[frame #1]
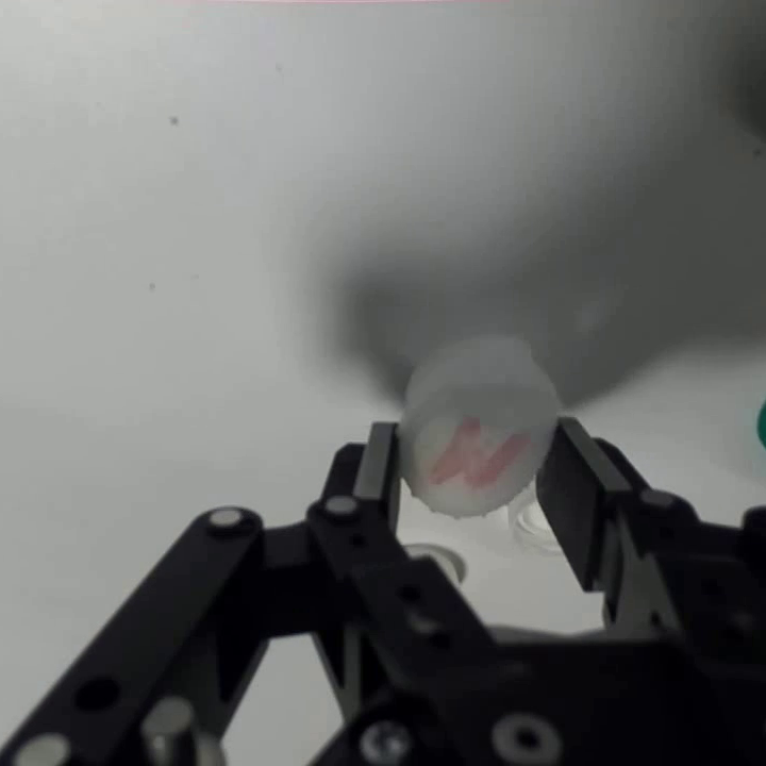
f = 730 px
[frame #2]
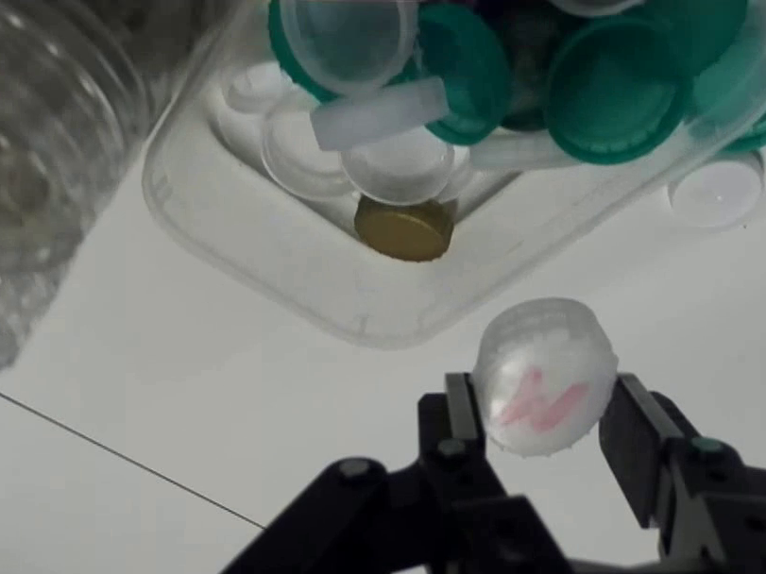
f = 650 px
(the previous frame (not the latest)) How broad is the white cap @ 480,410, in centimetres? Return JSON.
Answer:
{"result_cm": 3.5}
